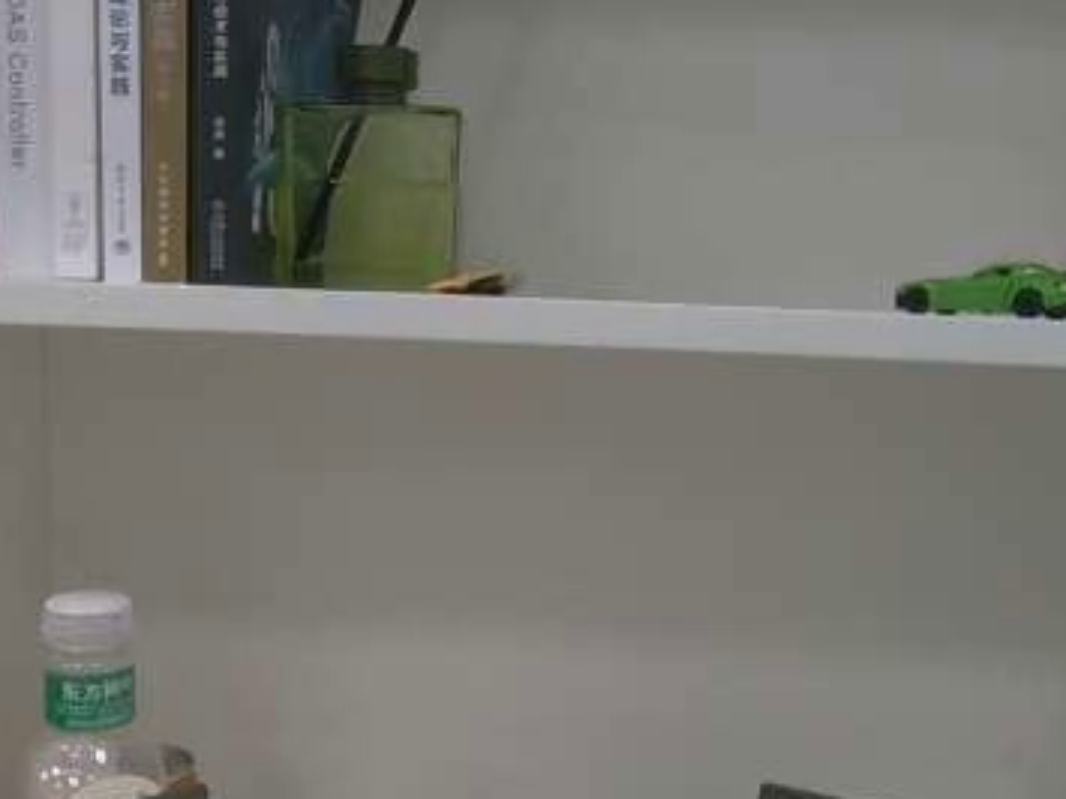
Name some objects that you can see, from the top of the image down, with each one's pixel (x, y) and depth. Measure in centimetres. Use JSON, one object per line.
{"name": "green glass diffuser bottle", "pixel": [370, 178], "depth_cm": 57.4}
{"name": "white round object", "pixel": [70, 620], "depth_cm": 52.5}

